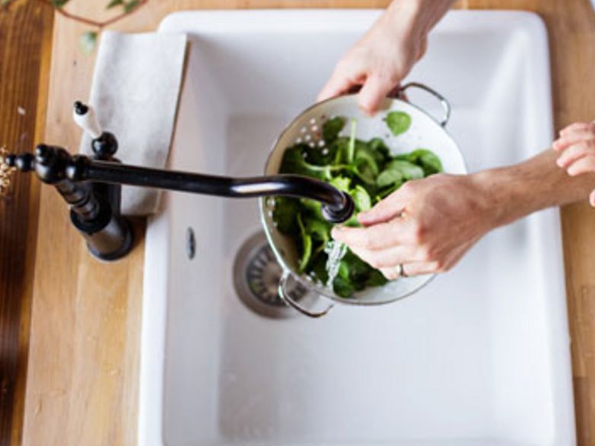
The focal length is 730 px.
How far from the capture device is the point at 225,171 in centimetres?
116

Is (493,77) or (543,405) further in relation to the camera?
(493,77)

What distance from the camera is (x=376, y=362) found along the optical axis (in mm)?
1049

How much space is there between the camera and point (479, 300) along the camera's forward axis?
107 centimetres

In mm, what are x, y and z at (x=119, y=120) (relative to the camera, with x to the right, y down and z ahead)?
(-221, -129, 943)

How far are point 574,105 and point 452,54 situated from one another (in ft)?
0.64

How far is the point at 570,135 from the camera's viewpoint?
0.74 meters

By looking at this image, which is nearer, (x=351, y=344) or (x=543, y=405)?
(x=543, y=405)

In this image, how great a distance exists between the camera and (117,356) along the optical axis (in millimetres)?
879

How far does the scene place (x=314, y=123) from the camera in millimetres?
974

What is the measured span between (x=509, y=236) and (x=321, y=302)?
29 centimetres

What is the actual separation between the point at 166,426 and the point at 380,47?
528 mm

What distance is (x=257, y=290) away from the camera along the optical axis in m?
1.11

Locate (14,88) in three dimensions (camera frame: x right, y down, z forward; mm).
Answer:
(-374, -178, 1016)

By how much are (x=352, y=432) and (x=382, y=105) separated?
45 centimetres

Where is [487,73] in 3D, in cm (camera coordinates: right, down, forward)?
(28, -22, 106)

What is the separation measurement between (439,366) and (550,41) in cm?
48

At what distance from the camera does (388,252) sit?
84cm

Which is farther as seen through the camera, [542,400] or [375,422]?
[375,422]

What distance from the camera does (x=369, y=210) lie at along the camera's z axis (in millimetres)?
893

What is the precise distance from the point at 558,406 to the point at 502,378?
18cm
